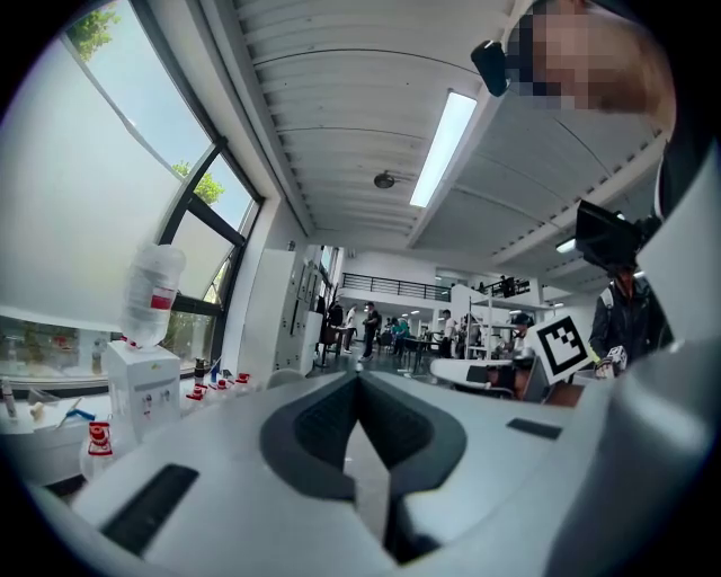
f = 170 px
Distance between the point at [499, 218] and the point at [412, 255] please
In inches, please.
It's about 60.7 inches.
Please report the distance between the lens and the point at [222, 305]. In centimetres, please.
152.7 centimetres from the camera.
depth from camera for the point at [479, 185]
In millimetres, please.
About 1539 millimetres.
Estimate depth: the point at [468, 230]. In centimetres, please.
Its depth is about 241.0 centimetres.
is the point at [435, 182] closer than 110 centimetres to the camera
no
